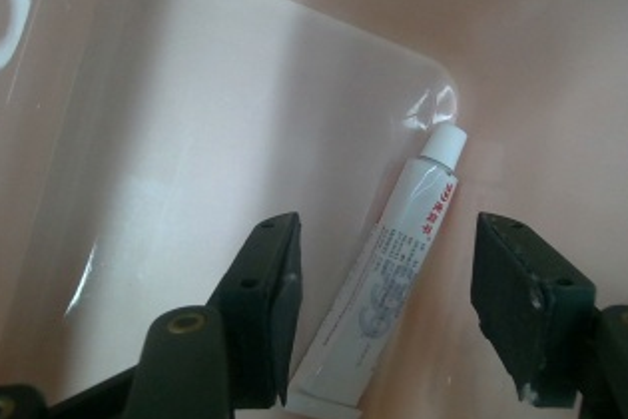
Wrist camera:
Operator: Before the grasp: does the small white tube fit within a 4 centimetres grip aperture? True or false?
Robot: true
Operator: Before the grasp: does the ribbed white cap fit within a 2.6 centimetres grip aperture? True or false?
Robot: true
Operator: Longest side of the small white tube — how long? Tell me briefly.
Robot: 13.2 centimetres, roughly.
